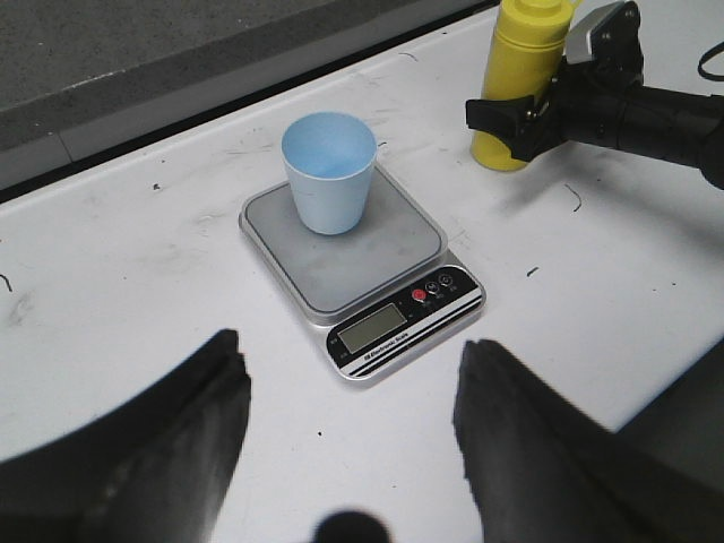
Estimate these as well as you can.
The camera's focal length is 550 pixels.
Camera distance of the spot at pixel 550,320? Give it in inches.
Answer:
The z-distance from the camera to the spot at pixel 550,320 is 18.8 inches.
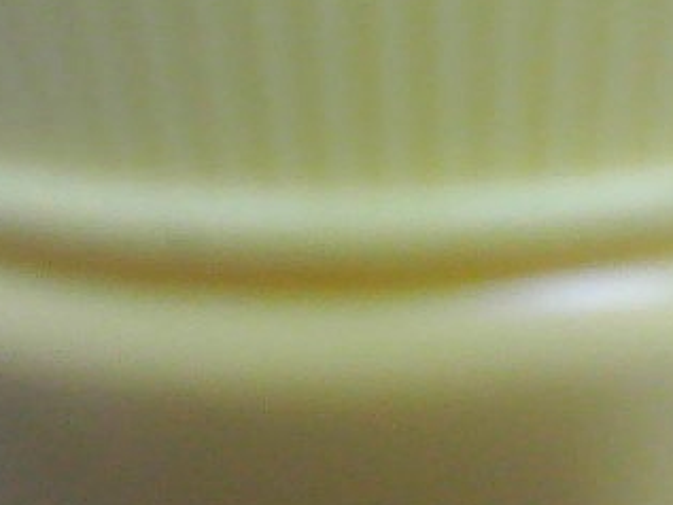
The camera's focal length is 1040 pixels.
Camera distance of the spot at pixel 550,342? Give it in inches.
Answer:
The z-distance from the camera to the spot at pixel 550,342 is 2.8 inches.
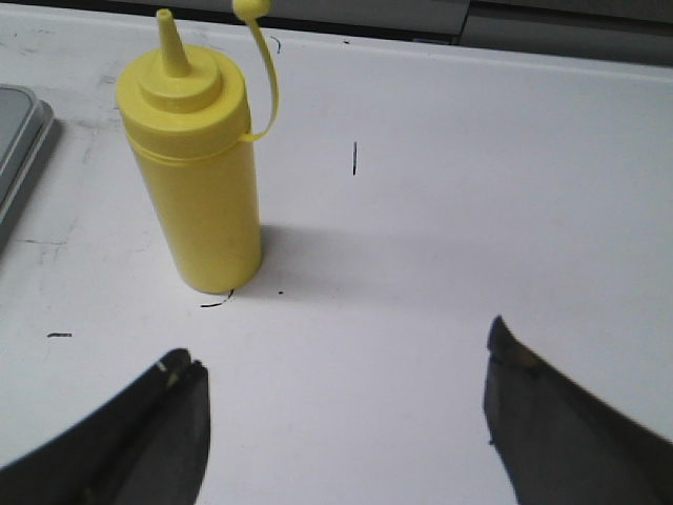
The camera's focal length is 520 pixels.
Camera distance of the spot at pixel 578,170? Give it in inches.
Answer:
The z-distance from the camera to the spot at pixel 578,170 is 18.2 inches.
